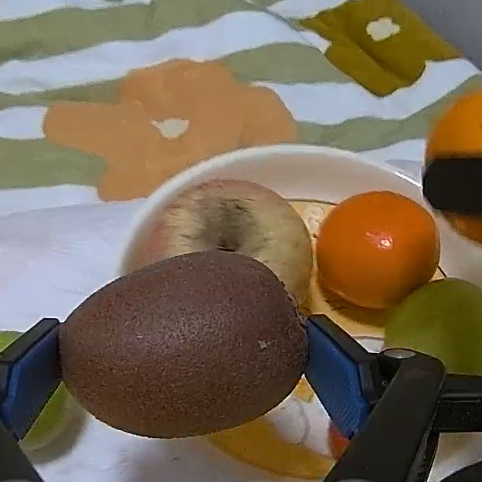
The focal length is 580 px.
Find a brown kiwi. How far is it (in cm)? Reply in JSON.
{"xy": [195, 343], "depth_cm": 12.6}
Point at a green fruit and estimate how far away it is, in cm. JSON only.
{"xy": [449, 322], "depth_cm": 21.9}
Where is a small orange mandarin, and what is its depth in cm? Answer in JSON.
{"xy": [376, 249], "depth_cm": 25.2}
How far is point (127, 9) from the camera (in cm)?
77.1
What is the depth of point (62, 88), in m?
0.708
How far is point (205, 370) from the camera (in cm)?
12.5
